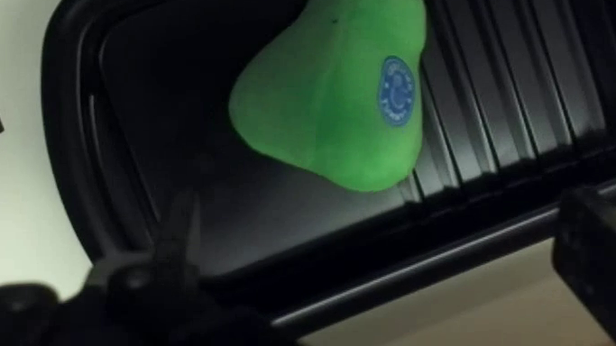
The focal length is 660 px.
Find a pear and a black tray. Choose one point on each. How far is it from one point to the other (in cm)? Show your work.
Pear: pixel (329, 88), depth ≈ 21.1 cm
Black tray: pixel (504, 32), depth ≈ 27.2 cm
Gap across the image ≈ 8.4 cm
Depth gap = 27.2 - 21.1 = 6.1 cm
Total distance = √(gap across the image² + depth gap²) = √(8.4² + 6.1²) = 10.4 cm
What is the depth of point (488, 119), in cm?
27.6
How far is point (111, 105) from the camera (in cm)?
26.8
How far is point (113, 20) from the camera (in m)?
0.255
